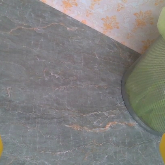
**Question:** Camera-to-surface at <22, 112> range (cm)? Leave out the unit.
**Answer:** 30.9

**Question:** What's the distance from my viewpoint to the round bin at <161, 101> (cm)? Leave out the unit.
**Answer:** 31.4

**Question:** What is the depth value of the surface at <118, 86> (cm)? Leave out the unit.
**Answer:** 42.5

**Question:** Please report the distance between the lens and the surface at <131, 88>. Answer in cm. Leave out the unit.
**Answer:** 38.6

**Question:** By how much does the camera's distance to the surface at <92, 45> exceed its distance to the surface at <47, 133> (cm)? Leave out the unit.
**Answer:** 15.4

**Question:** how far apart the surface at <131, 88> and the round bin at <161, 101>
Answer in cm. Leave out the unit.
**Answer:** 8.4

